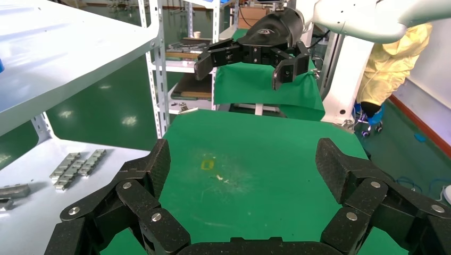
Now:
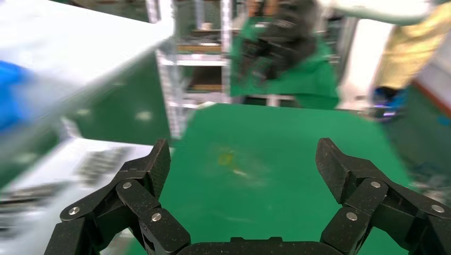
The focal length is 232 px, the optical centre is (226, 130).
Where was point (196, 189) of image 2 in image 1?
[179, 193]
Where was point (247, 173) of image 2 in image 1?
[231, 179]
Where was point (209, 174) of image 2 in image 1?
[192, 179]
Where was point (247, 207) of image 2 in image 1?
[229, 213]
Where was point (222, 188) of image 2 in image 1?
[205, 193]
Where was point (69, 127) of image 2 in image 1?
[50, 127]
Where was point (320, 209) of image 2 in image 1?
[303, 216]
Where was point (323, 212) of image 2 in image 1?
[305, 220]
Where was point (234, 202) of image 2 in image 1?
[217, 208]
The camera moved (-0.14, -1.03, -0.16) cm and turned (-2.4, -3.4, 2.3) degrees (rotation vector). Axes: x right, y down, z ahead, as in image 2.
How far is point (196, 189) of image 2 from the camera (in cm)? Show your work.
In image 1: (179, 193)
Lens distortion: small
With the camera's turn undone = (179, 193) rotated by (2.4, 3.4, -2.3) degrees = (196, 184)
Disparity in y = 184 − 189 = -5 px, too small to triangulate
Estimated depth ≈ 46.8 cm
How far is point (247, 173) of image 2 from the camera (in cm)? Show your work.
In image 1: (231, 179)
Lens distortion: small
With the camera's turn undone = (231, 179) rotated by (2.4, 3.4, -2.3) degrees = (246, 169)
Disparity in y = 169 − 173 = -4 px, too small to triangulate
Estimated depth ≈ 49.6 cm
